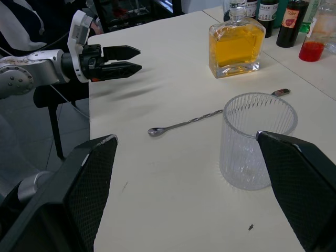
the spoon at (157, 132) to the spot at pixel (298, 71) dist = 30.4 cm
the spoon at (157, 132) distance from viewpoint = 32.7 cm
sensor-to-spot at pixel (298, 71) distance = 40.1 cm
